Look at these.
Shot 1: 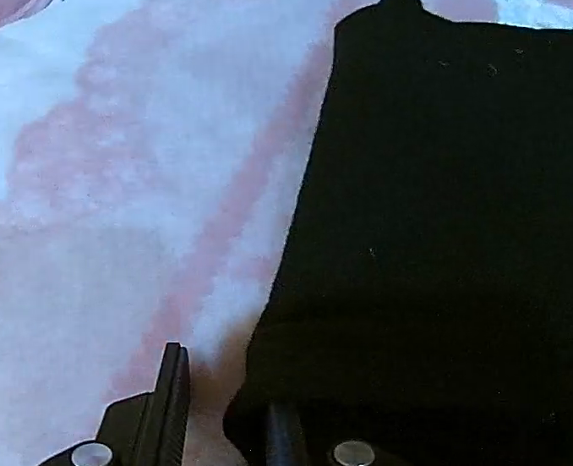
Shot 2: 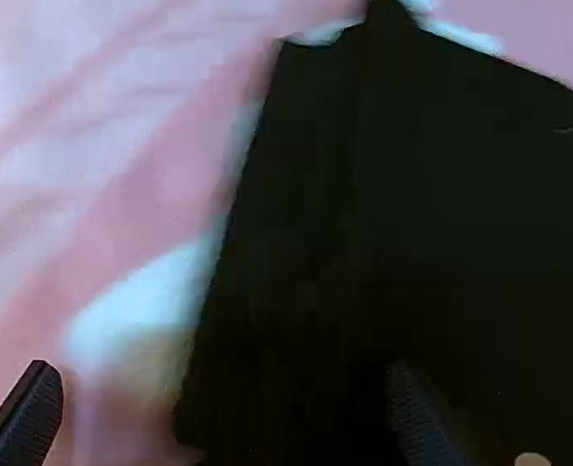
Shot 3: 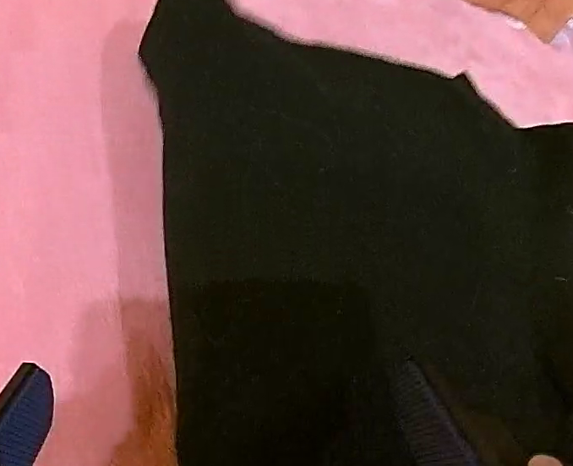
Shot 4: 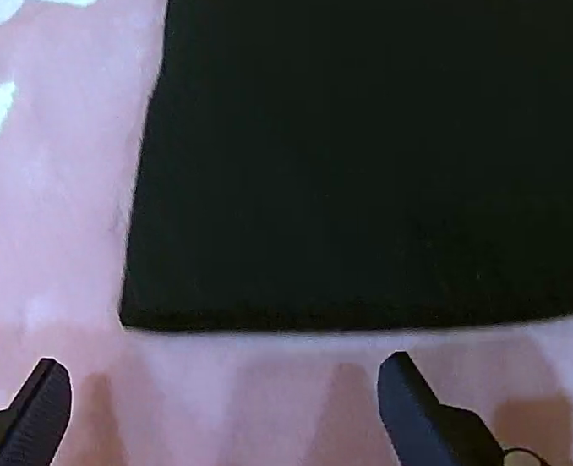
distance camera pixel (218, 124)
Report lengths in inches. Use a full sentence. In this image, the depth of pixel (218, 124) is roughly 6.5in.
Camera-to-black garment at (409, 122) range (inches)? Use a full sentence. Seen from the camera, the black garment at (409, 122) lies at a depth of 6.6in.
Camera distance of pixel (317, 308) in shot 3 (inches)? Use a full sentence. The distance between the lens and pixel (317, 308) in shot 3 is 6.7in.
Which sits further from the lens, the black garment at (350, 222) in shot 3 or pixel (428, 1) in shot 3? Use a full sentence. Ranking pixel (428, 1) in shot 3 and the black garment at (350, 222) in shot 3 by depth, the farther comes out as pixel (428, 1) in shot 3.
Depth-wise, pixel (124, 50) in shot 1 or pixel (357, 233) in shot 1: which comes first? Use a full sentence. Of pixel (124, 50) in shot 1 and pixel (357, 233) in shot 1, the lower depth value goes to pixel (357, 233) in shot 1.
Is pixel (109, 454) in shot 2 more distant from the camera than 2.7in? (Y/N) Y.
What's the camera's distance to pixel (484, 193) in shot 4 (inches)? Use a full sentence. The depth of pixel (484, 193) in shot 4 is 6.0in.
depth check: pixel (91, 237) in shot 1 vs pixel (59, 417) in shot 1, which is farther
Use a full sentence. Comparing how far pixel (91, 237) in shot 1 and pixel (59, 417) in shot 1 are from the camera, the farther is pixel (91, 237) in shot 1.
